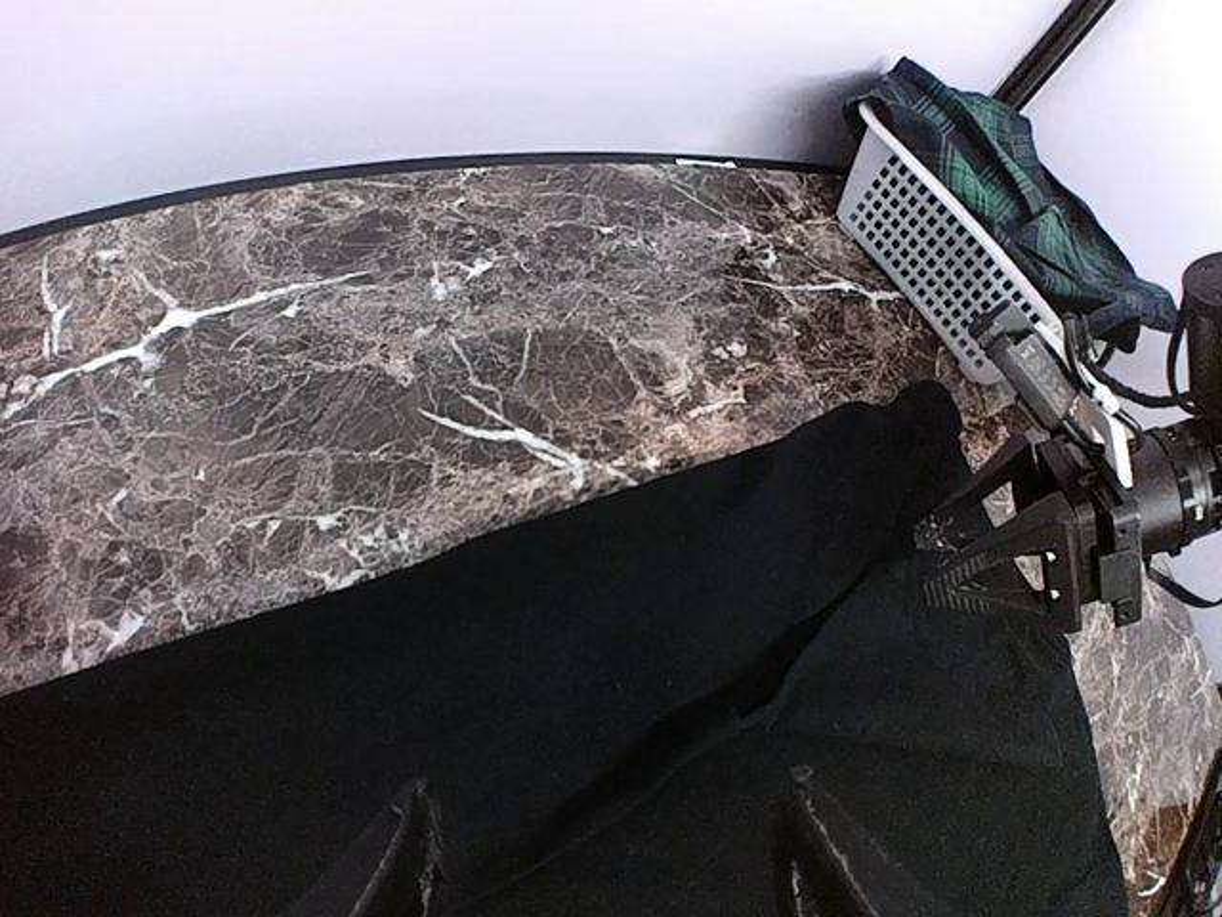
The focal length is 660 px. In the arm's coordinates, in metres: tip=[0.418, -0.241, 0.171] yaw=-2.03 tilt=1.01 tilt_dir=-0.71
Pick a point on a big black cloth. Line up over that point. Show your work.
Big black cloth: at (613, 679)
Spot straight below the gripper: (459, 810)
Error right in the image: about 0.061 m
Error up in the image: about 0.056 m
Image right, in the arm's axes = (cos(yaw), sin(yaw)) = (cos(-2.03), sin(-2.03)) = (-0.443, -0.896)
Image up, in the arm's axes = (-sin(yaw), cos(yaw)) = (0.896, -0.443)
Move = error right * image right + error up * image up = 0.061 * (-0.443, -0.896) + 0.056 * (0.896, -0.443) = (0.023, -0.079) m
Goal = tip + move = (0.418, -0.241) + (0.023, -0.079) = (0.441, -0.320) m
Length of the move = sqrt(0.023^2 + (-0.079)^2) = 0.082 m
Lined up before moving (within 0.02 m)? 0.082 >= 0.02, so no
